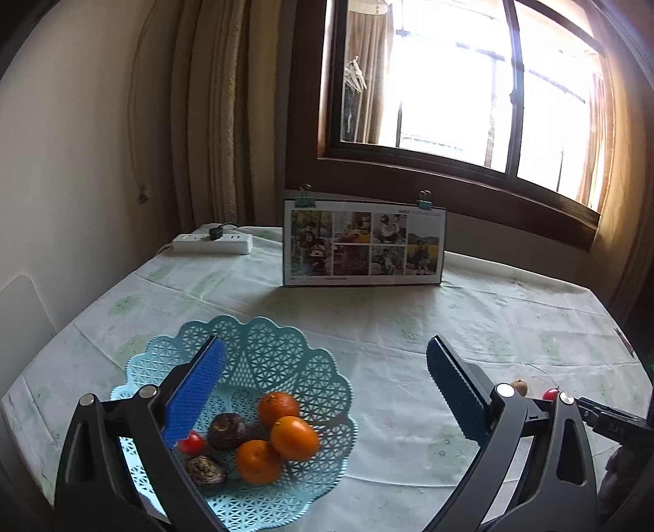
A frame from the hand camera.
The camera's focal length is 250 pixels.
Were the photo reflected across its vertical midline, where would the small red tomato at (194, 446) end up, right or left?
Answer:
Right.
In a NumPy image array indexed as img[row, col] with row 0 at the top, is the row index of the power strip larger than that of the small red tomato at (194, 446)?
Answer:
No.
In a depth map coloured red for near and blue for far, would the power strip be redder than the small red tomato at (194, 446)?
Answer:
No.
